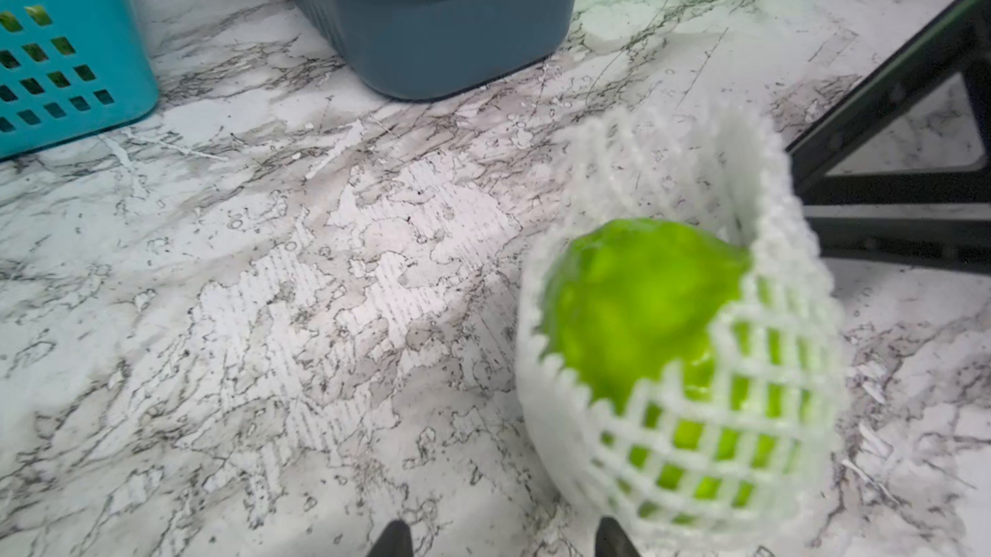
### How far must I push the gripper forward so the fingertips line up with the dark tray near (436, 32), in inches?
7.3 inches.

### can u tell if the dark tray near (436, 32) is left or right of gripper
Confirmed: left.

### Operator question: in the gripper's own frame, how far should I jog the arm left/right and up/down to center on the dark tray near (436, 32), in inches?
Move the gripper 1.1 inches to the left and 3.6 inches up.

